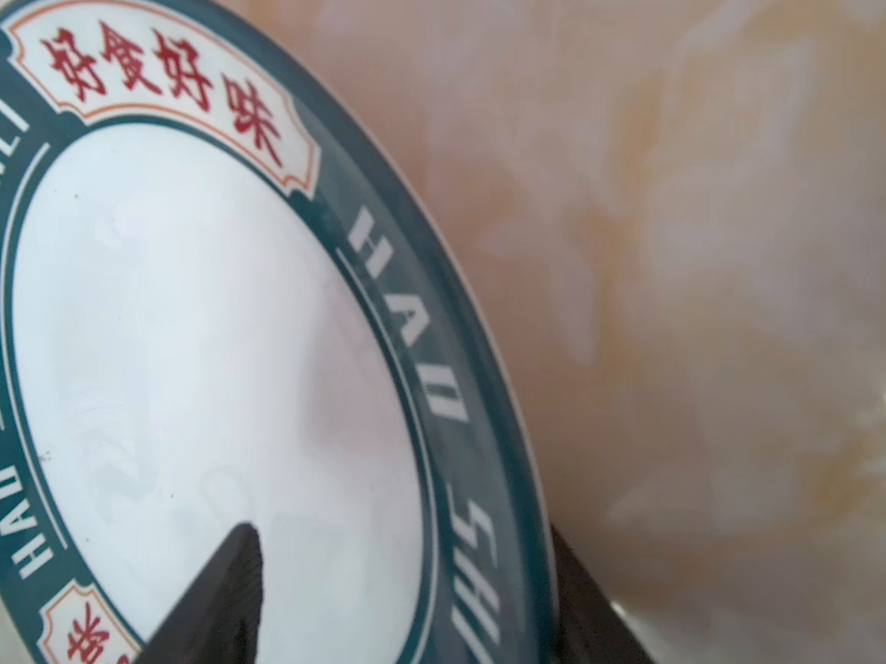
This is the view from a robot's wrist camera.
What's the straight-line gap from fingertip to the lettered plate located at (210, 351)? Around 5.8 centimetres to the lettered plate located at (210, 351).
